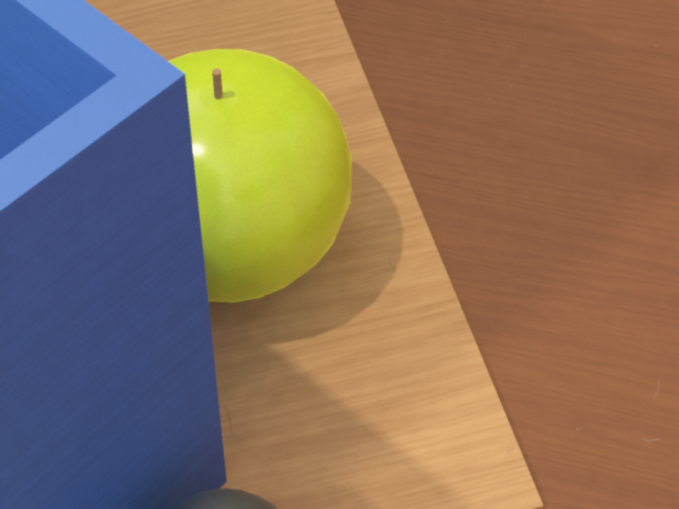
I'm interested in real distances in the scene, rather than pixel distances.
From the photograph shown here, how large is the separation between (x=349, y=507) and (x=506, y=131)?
15.2cm

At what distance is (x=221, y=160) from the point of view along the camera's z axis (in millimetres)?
477

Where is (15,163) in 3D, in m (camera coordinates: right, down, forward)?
(-0.064, -0.018, 0.341)

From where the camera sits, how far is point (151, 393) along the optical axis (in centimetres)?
42.5

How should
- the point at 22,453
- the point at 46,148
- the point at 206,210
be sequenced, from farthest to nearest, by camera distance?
the point at 206,210, the point at 22,453, the point at 46,148

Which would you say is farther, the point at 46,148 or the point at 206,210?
the point at 206,210

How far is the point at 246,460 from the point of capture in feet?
1.625

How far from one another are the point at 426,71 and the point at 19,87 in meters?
0.221

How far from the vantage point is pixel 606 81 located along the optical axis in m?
0.587

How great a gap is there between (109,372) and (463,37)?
0.242 meters

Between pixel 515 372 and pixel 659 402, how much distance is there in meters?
0.043

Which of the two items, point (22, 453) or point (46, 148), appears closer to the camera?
point (46, 148)

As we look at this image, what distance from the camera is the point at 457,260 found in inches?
21.30

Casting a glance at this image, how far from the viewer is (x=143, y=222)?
376 millimetres

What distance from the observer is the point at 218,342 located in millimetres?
520

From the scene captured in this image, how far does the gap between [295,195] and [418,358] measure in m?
0.068

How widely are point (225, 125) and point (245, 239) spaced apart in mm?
32

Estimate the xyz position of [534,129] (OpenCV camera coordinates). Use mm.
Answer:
(65, -42, 574)

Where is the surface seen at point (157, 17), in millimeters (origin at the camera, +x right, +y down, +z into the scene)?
(-64, -83, 602)

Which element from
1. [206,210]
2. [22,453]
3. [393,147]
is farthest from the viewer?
[393,147]

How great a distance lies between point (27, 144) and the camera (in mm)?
344

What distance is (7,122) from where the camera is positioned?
0.415m

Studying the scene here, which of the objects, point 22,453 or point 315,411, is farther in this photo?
point 315,411
